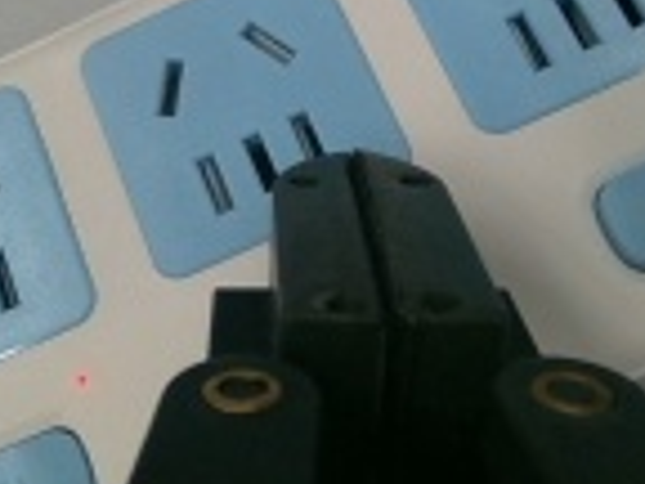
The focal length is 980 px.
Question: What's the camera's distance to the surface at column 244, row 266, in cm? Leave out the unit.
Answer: 11.8

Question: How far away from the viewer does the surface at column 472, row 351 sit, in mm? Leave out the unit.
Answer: 72

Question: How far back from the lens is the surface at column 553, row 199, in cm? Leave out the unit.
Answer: 11.5

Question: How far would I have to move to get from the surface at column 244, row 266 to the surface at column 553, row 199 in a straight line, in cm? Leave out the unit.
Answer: 3.7

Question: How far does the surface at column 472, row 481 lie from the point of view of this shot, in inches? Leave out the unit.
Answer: 2.9

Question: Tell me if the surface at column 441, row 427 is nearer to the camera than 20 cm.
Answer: Yep

